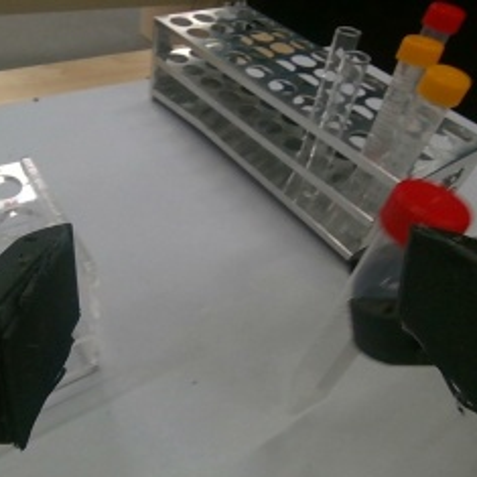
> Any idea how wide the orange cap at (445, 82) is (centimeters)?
1.9
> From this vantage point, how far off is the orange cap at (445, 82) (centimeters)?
20.3
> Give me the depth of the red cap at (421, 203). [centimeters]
10.0
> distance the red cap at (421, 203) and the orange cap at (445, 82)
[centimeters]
13.8
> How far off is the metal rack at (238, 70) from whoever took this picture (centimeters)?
30.5
